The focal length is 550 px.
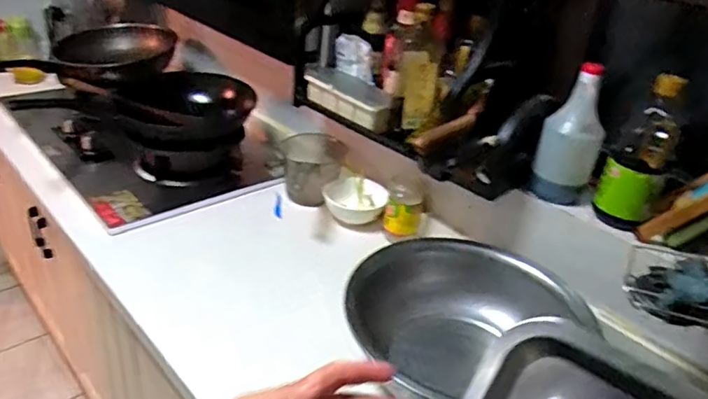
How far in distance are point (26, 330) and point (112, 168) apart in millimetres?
912

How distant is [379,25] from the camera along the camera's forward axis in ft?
3.67

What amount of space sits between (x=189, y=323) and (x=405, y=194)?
2.078 feet

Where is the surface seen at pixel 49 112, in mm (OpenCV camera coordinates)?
(-684, -195, 1242)

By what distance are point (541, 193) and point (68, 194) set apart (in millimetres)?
917

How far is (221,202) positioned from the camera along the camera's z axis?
1129 mm

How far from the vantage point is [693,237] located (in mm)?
760

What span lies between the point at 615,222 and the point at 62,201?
1.04m

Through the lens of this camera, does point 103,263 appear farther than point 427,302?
Yes

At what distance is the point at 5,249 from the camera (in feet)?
5.71

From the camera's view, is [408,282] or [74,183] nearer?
[408,282]

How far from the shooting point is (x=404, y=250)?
854 millimetres

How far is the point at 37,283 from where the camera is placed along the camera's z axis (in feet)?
5.84

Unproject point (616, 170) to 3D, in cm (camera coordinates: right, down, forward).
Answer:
(37.3, -4.1, 78.7)

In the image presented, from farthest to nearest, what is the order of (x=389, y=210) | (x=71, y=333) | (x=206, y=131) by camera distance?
1. (x=71, y=333)
2. (x=206, y=131)
3. (x=389, y=210)

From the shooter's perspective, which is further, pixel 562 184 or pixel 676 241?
pixel 562 184

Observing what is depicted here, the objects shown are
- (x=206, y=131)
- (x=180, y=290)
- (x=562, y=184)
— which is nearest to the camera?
(x=562, y=184)

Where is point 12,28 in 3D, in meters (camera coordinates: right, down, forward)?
(-0.871, -0.436, 1.410)

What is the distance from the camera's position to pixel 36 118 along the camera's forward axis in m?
1.26

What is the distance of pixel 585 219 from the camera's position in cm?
85.3

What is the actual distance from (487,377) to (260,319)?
100.1 centimetres

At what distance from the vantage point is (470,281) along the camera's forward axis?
0.86 metres

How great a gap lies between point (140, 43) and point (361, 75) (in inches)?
26.03
